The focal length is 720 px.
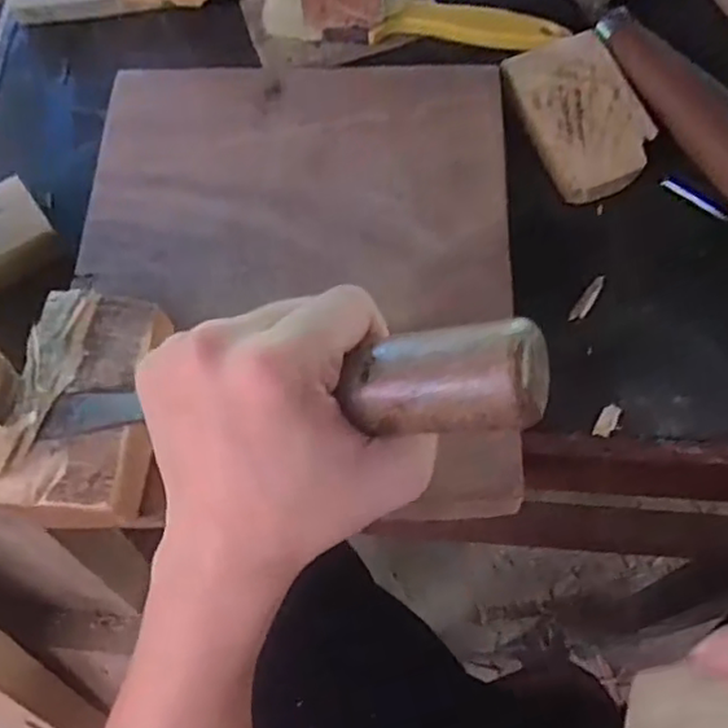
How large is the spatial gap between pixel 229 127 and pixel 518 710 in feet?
2.826

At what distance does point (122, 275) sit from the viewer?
0.385 m

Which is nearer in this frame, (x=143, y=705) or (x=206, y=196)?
(x=143, y=705)

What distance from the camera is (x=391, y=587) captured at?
992 millimetres

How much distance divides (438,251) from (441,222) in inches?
0.70

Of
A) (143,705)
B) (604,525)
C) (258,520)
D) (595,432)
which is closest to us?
(258,520)

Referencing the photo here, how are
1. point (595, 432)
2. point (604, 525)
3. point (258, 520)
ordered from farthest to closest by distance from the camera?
point (604, 525) > point (595, 432) > point (258, 520)

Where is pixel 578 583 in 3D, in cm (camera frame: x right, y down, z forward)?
(30.4, 31.2, 97.5)

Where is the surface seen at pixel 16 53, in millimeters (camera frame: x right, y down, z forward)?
(-211, -182, 487)

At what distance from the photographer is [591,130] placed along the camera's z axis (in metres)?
0.419

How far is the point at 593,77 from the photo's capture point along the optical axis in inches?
17.10

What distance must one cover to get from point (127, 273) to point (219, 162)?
0.080 m

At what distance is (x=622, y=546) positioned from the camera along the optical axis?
2.092ft

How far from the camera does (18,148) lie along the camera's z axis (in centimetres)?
45.5

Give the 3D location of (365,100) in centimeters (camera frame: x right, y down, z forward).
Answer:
(0.2, -13.9, 42.8)

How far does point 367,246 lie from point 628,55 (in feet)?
0.624

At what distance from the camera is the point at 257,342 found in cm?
21.4

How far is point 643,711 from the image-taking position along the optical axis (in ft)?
0.838

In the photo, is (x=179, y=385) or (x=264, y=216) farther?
(x=264, y=216)

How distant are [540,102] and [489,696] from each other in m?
0.801

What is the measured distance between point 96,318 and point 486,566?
0.784m

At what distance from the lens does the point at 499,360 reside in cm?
20.5

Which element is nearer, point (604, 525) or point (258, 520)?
point (258, 520)
